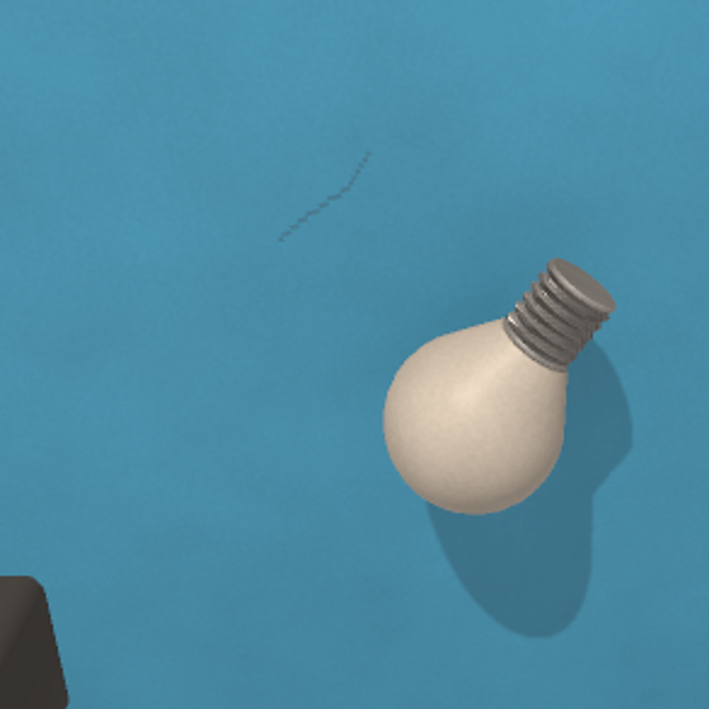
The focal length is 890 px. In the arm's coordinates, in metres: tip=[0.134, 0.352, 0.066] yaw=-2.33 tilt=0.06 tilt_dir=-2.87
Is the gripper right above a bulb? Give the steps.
Bulb: pixel (494, 398)
Going straight down, the gripper lands at: (465, 274)
Gap right in the image ≈ 0.002 m
Gap up in the image ≈ -0.008 m
Image right, in the arm's axes = (cos(yaw), sin(yaw)) = (cos(-2.33), sin(-2.33)) = (-0.688, -0.725)
Image up, in the arm's axes = (-sin(yaw), cos(yaw)) = (0.725, -0.688)
Move = gap right × image right + gap up × image up = 0.002 × (-0.688, -0.725) + (-0.008) × (0.725, -0.688) = (-0.007, 0.004) m
New position = tip + move = (0.134, 0.352) + (-0.007, 0.004) = (0.127, 0.356) m
Distance to move = √((-0.007)² + 0.004²) = 0.008 m
Lined up (within 0.02 m)? 0.008 < 0.02, so yes
